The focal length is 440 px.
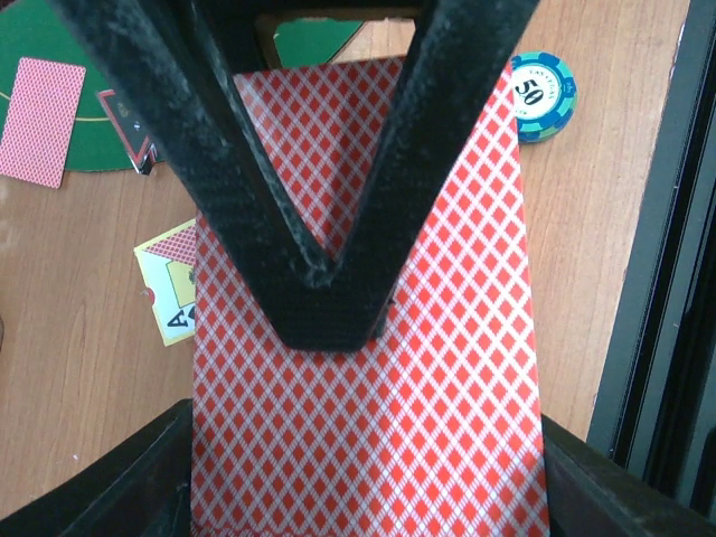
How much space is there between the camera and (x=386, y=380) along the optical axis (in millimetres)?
74

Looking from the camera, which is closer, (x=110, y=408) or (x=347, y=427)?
(x=347, y=427)

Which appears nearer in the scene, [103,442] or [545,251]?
[545,251]

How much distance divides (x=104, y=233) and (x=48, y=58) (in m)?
0.138

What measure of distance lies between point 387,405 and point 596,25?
0.241 m

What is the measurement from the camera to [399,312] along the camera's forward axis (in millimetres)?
76

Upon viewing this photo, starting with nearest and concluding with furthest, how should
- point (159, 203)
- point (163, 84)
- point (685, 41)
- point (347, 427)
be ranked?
point (163, 84), point (347, 427), point (685, 41), point (159, 203)

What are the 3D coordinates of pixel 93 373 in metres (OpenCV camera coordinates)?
(-0.181, 0.071, 0.301)

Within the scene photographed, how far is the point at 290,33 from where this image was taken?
0.870 feet

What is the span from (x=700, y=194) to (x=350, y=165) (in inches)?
9.00

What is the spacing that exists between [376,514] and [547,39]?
0.805 feet

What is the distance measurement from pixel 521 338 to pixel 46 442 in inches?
14.29

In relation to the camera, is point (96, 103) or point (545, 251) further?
point (96, 103)

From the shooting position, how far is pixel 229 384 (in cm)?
8.1

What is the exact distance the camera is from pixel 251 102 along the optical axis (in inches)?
3.33

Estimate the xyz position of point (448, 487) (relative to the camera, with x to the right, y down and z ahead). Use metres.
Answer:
(0.015, 0.036, 0.071)

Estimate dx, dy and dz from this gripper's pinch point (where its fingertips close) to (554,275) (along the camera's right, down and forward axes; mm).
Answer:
(103, -32, 130)

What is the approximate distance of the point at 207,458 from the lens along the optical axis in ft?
0.264

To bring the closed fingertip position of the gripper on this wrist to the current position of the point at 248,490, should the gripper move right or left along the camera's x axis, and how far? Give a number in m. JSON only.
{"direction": "left", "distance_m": 0.020}

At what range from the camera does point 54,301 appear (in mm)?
312

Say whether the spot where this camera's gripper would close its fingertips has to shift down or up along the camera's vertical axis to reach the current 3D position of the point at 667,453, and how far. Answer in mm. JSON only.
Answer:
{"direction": "down", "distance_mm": 61}

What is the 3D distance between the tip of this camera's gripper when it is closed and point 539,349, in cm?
16.2

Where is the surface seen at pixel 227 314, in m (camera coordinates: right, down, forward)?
(-0.024, 0.008, 0.082)

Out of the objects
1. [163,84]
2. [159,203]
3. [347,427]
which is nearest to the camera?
[163,84]

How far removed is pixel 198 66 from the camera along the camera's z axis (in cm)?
5.7

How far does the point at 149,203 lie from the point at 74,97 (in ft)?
0.330

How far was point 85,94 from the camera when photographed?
1.004 feet
